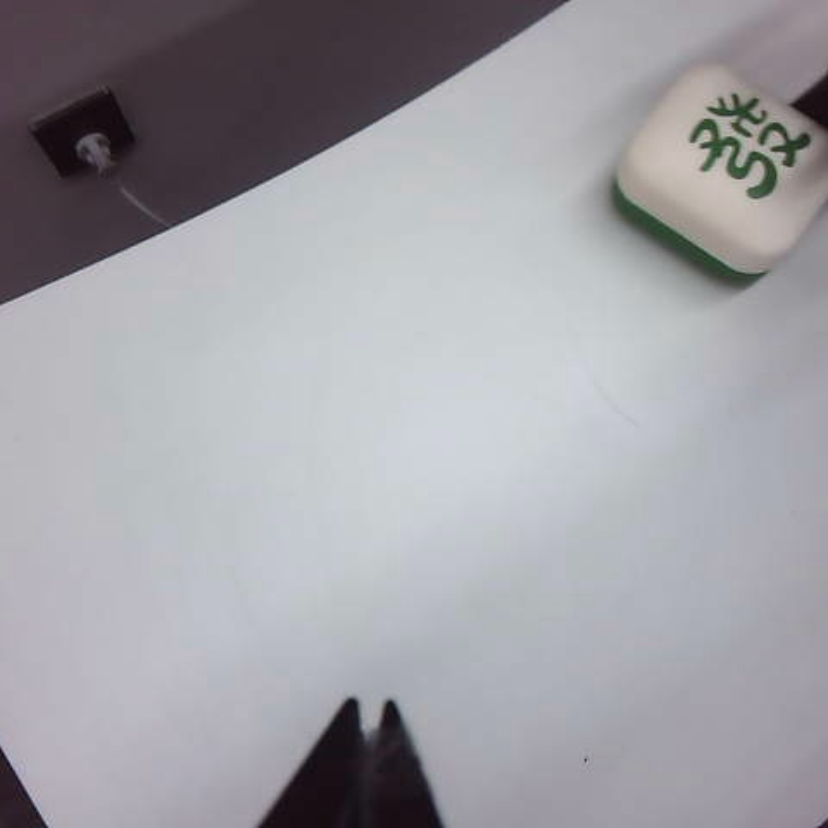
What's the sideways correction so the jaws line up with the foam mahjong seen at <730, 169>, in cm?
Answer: right by 15.8 centimeters
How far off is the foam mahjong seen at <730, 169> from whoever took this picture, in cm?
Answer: 41.7 centimeters
